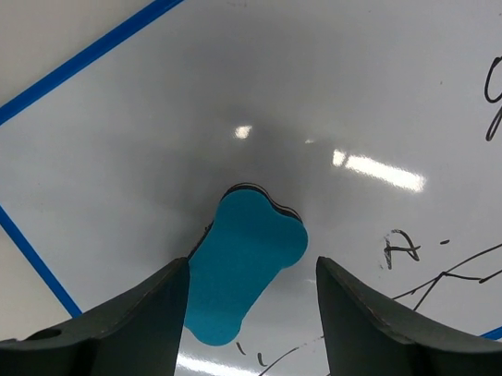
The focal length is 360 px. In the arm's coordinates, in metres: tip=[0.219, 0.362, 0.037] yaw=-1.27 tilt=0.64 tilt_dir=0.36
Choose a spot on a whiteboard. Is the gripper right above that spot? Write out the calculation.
Whiteboard: pixel (357, 108)
Spot straight below the gripper: (251, 269)
Gap right in the image ≈ 0.044 m
Gap up in the image ≈ 0.065 m
Image right, in the arm's axes = (cos(yaw), sin(yaw)) = (cos(-1.27), sin(-1.27)) = (0.296, -0.955)
Image up, in the arm's axes = (-sin(yaw), cos(yaw)) = (0.955, 0.296)
Move = gap right · image right + gap up · image up = 0.044 · (0.296, -0.955) + 0.065 · (0.955, 0.296) = (0.075, -0.023) m
Goal = tip + move = (0.219, 0.362) + (0.075, -0.023) = (0.294, 0.339) m
Length of the move = √(0.075² + (-0.023)²) = 0.078 m
Lined up (within 0.02 m)? 0.078 ≥ 0.02, so no
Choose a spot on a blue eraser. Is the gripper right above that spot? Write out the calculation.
Blue eraser: pixel (256, 237)
Spot straight below the gripper: (251, 269)
Gap right in the image ≈ 0.002 m
Gap up in the image ≈ 0.014 m
Image right, in the arm's axes = (cos(yaw), sin(yaw)) = (cos(-1.27), sin(-1.27)) = (0.296, -0.955)
Image up, in the arm's axes = (-sin(yaw), cos(yaw)) = (0.955, 0.296)
Move = gap right · image right + gap up · image up = 0.002 · (0.296, -0.955) + 0.014 · (0.955, 0.296) = (0.014, 0.002) m
Goal = tip + move = (0.219, 0.362) + (0.014, 0.002) = (0.233, 0.364) m
Length of the move = √(0.014² + 0.002²) = 0.014 m
Lined up (within 0.02 m)? 0.014 < 0.02, so yes
